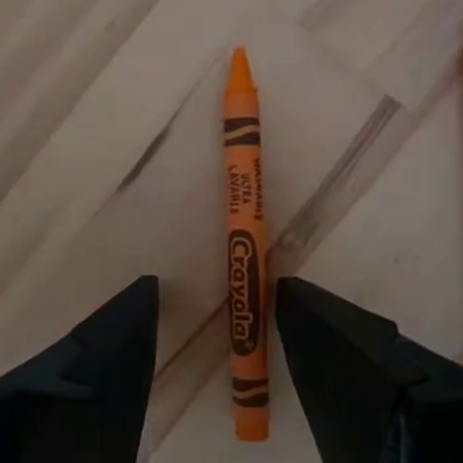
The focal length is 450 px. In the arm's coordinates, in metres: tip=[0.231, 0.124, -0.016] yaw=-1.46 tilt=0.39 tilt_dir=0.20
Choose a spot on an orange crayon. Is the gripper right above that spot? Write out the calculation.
Orange crayon: pixel (241, 243)
Going straight down, the gripper lands at: (229, 297)
Gap right in the picture ≈ 0.003 m
Gap up in the picture ≈ 0.014 m
Picture right, in the arm's axes = (cos(yaw), sin(yaw)) = (cos(-1.46), sin(-1.46)) = (0.111, -0.994)
Picture up, in the arm's axes = (-sin(yaw), cos(yaw)) = (0.994, 0.111)
Move = gap right · picture right + gap up · picture up = 0.003 · (0.111, -0.994) + 0.014 · (0.994, 0.111) = (0.014, -0.001) m
New position = tip + move = (0.231, 0.124) + (0.014, -0.001) = (0.245, 0.123) m
Length of the move = √(0.014² + (-0.001)²) = 0.014 m
Lined up (within 0.02 m)? 0.014 < 0.02, so yes
